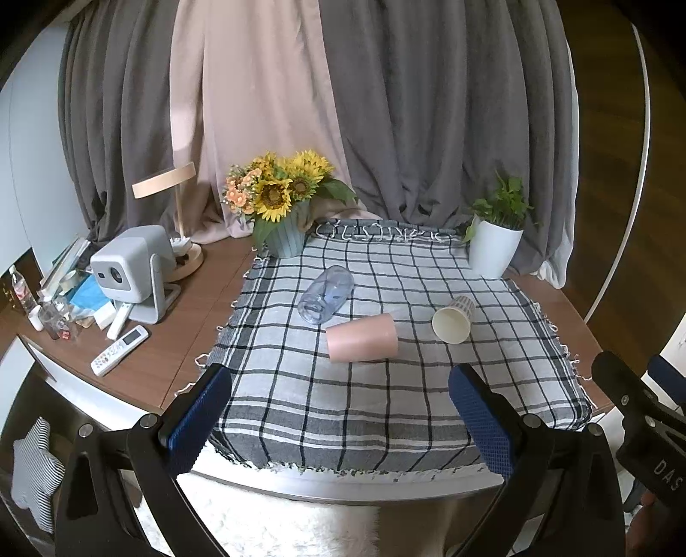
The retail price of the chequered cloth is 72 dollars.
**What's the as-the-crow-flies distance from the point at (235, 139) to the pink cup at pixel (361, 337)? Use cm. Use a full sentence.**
The point at (235, 139) and the pink cup at pixel (361, 337) are 61.6 cm apart.

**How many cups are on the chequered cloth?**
There are three cups on the cloth.

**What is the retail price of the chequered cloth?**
72 dollars

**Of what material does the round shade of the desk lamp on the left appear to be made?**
The lamp shade appears to be made of light-coloured wood.

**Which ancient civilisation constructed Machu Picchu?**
The Inca civilisation

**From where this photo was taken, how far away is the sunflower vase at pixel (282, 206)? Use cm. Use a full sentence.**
As far as I can tell, the sunflower vase at pixel (282, 206) is 52.8 cm from the camera.

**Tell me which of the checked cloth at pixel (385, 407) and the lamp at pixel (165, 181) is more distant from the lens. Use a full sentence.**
Between the checked cloth at pixel (385, 407) and the lamp at pixel (165, 181), the greater distance from the camera belongs to the lamp.

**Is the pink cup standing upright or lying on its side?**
The pink cup is lying on its side.

